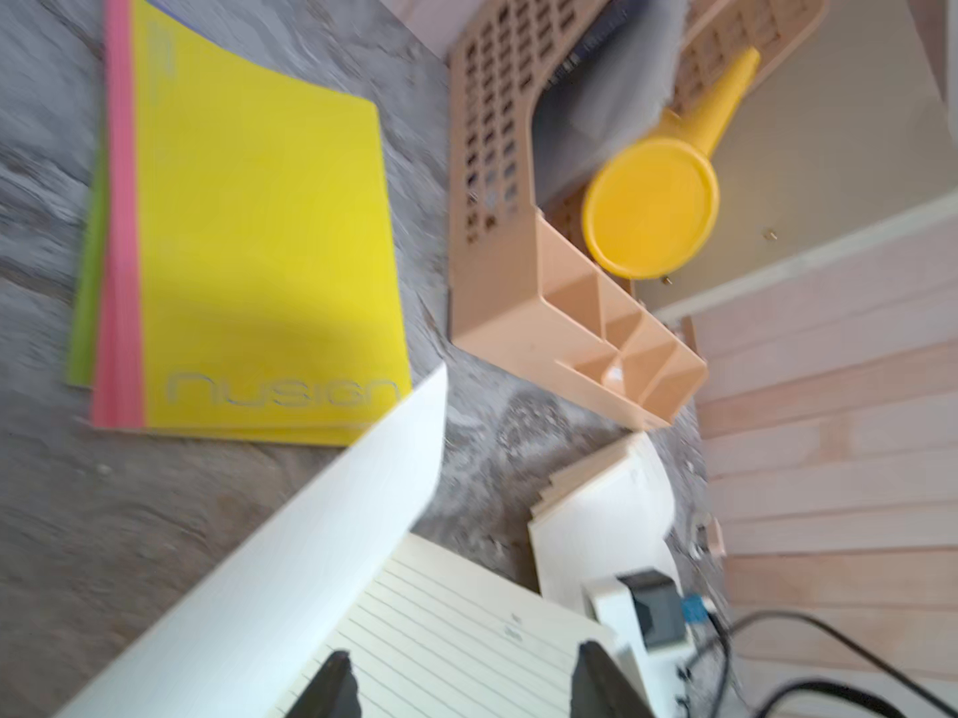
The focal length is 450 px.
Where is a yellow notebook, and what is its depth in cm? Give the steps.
Position in the image: (253, 309)
Edge pixels: (252, 438), (262, 68)
Span in the image = √((262 − 252)² + (438 − 68)²) = 370 px
Physical span ≈ 20.6 cm
Distance = focal length × physical span / span in the image = 450 × 20.6 / 370 = 25.1 cm
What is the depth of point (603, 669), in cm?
8.3
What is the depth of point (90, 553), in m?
0.18
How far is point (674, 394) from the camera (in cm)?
53.0
